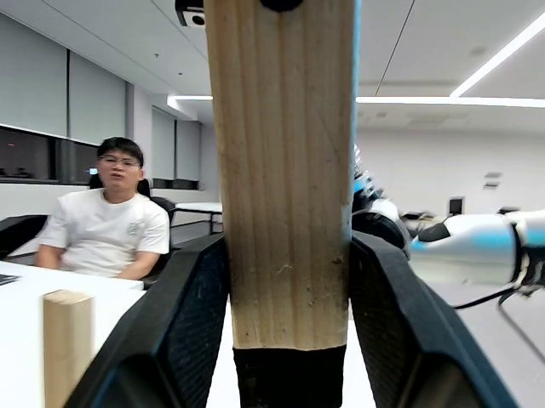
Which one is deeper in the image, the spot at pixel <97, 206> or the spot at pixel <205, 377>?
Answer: the spot at pixel <97, 206>
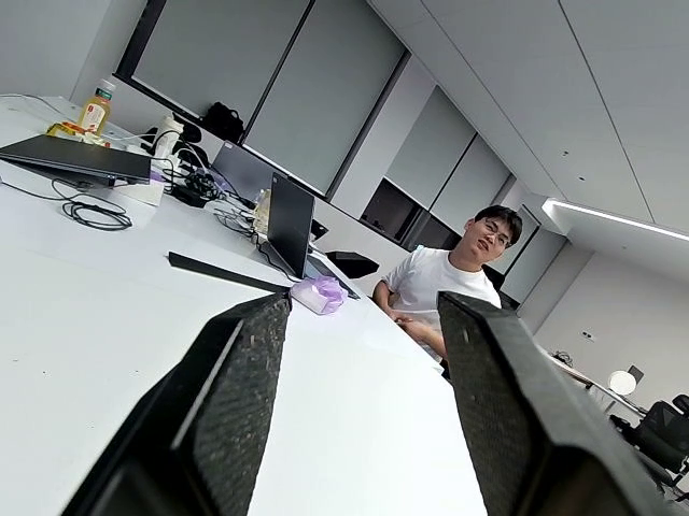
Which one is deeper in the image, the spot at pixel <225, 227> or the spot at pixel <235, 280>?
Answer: the spot at pixel <225, 227>
